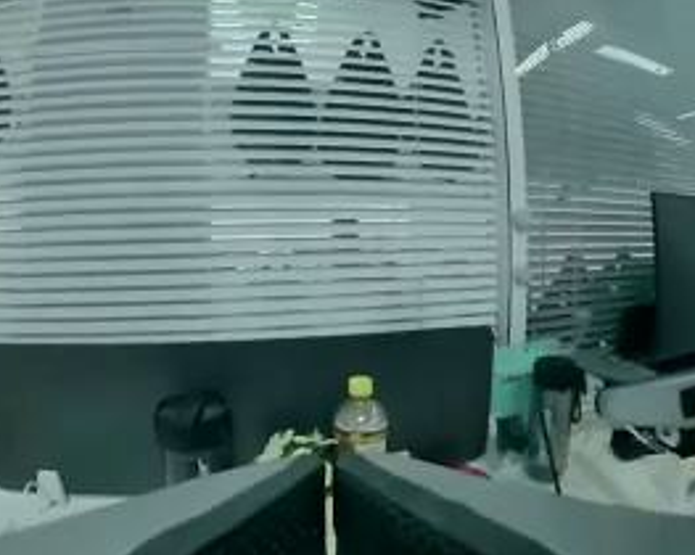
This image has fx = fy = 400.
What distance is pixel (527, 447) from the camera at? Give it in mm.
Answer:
It's roughly 603 mm from the lens.
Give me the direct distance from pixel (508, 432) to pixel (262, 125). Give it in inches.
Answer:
That's roughly 25.2 in.
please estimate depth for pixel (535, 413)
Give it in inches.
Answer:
Maybe 22.9 in.
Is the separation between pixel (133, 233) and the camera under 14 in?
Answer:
nope
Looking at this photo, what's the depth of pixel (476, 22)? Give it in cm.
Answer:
66.4 cm.
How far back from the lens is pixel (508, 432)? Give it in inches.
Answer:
24.7 in from the camera.
